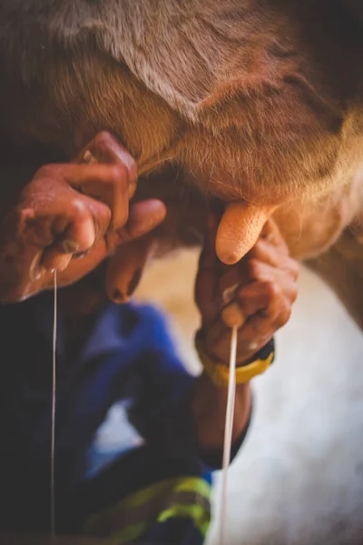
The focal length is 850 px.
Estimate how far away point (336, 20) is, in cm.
71.7
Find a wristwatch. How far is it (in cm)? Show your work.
Pixel: (241, 370)
Edges: (202, 365), (272, 361)
Apparent size = sqrt((272 - 202)^2 + (365 - 361)^2) = 70 px
Physical size: about 7.0 cm
Distance from the camera = focal length * physical size / apparent size = 850 * 7.0 / 70 = 85.0 cm
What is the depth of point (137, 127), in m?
0.74
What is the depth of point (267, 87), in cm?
72.4
